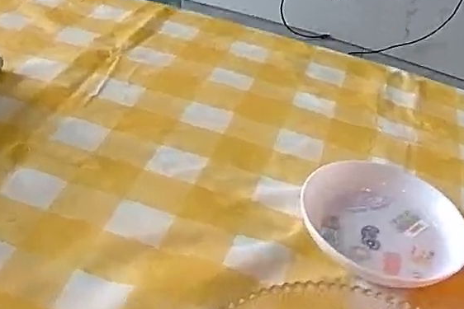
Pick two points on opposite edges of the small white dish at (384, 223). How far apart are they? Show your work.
True size: about 9.7 cm
Edge pixels: (308, 175), (458, 273)
Apparent size = sqrt((458 - 308)^2 + (273 - 175)^2) = 179 px
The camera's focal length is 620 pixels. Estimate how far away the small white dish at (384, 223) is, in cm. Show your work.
Distance from the camera = focal length * true size / apparent size = 620 * 9.7 / 179 = 33.6 cm
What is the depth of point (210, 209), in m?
0.32
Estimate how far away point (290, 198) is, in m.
0.35
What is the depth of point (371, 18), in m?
1.46
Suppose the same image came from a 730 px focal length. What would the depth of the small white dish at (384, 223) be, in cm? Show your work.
Distance from the camera = focal length * true size / apparent size = 730 * 9.7 / 179 = 39.6 cm
